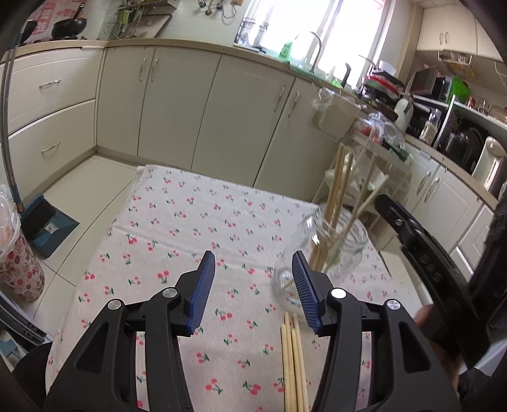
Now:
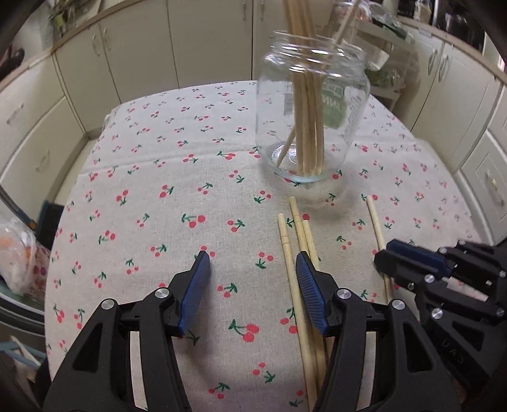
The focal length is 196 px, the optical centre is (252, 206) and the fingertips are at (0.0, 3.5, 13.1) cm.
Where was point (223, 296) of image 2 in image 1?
[241, 367]
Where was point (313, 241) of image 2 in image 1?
[301, 342]
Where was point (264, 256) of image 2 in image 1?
[268, 346]
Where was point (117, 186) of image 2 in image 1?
[158, 264]
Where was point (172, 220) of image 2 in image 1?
[208, 311]
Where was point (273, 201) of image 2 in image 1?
[276, 313]
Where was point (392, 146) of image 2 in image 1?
[363, 276]
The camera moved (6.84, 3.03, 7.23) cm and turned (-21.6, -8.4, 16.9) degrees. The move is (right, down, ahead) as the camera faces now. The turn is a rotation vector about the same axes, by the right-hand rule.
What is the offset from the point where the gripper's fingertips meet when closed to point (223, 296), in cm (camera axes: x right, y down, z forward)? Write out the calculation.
In image 1: (241, 367)
Lens distortion: too large to triangulate
Depth ~ 11.3 cm
Right of the camera ~ -1.8 cm
Down from the camera ~ 5.7 cm
From the fingertips = (right, down, depth) - fingertips = (-1.8, 5.7, 11.3) - (0.0, 3.5, 13.1) = (-1.8, 2.2, -1.8) cm
Between the fingers? maybe
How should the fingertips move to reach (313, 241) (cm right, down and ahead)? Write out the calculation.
In image 1: (301, 342)
Lens distortion: too large to triangulate
Depth ~ 13.6 cm
Right of the camera ~ 4.5 cm
Down from the camera ~ 2.5 cm
From the fingertips = (right, down, depth) - fingertips = (4.5, 2.5, 13.6) - (0.0, 3.5, 13.1) = (4.5, -1.0, 0.5) cm
Between the fingers? maybe
